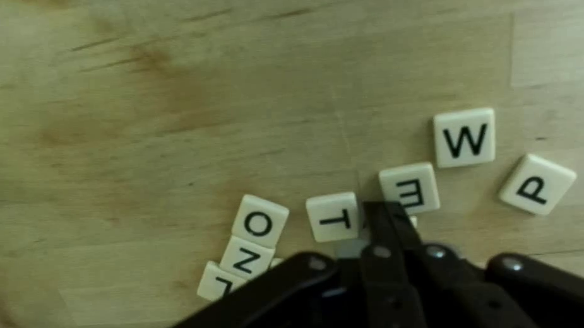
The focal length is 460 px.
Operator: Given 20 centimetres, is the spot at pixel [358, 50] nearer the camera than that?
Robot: yes
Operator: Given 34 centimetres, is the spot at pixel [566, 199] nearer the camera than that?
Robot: yes
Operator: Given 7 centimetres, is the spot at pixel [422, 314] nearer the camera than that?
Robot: no
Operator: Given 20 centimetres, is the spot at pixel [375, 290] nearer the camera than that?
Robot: yes
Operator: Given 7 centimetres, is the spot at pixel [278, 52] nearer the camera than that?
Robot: no
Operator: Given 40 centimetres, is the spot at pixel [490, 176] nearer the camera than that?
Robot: yes
